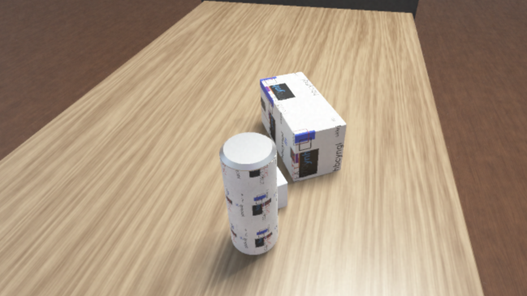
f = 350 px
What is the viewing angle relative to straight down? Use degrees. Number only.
50
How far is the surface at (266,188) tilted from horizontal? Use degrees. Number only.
90
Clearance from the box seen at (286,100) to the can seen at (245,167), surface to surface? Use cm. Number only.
7.1
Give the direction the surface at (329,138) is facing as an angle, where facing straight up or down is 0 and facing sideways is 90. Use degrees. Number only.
90
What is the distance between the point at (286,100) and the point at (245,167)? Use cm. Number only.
20.0
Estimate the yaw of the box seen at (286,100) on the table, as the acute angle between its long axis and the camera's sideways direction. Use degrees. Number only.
73
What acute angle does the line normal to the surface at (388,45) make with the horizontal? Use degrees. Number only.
90
